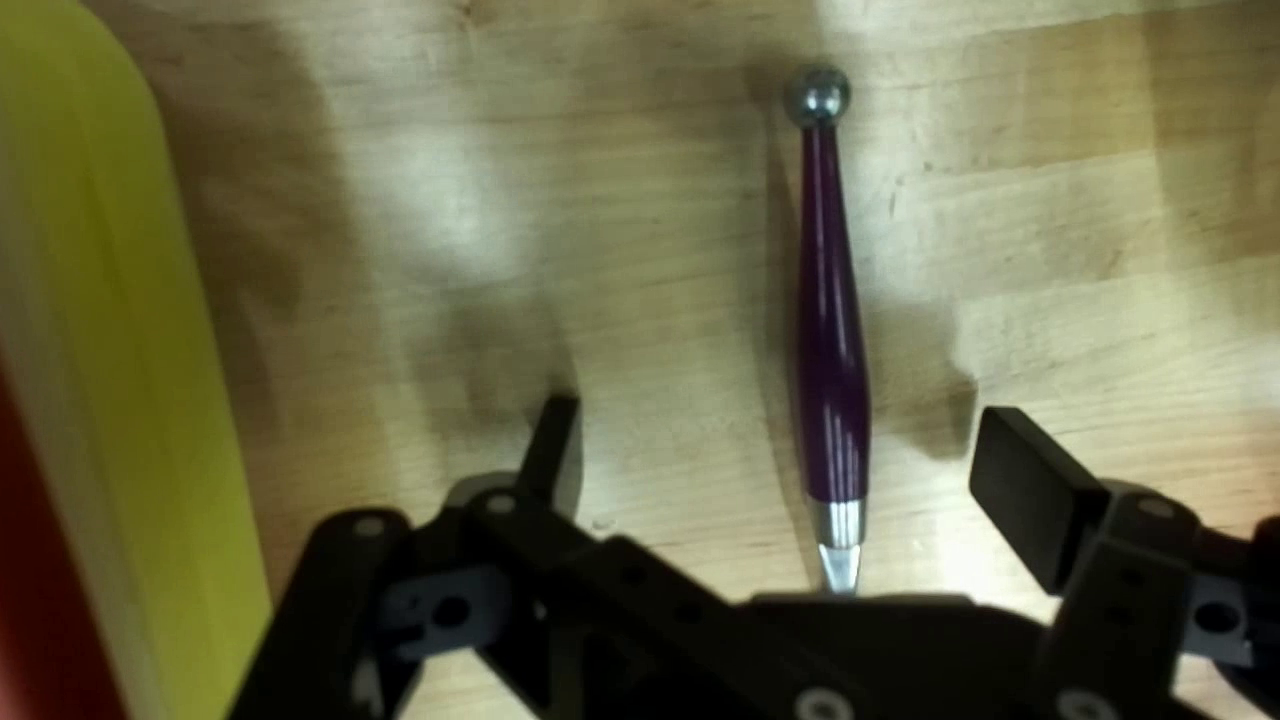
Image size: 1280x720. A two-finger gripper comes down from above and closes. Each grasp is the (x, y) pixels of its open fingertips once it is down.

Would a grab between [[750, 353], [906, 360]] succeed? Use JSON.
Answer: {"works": true}

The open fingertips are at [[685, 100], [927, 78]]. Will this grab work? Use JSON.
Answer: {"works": false, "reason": "slips"}

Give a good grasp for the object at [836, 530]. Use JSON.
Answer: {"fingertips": [[704, 406], [947, 345]]}

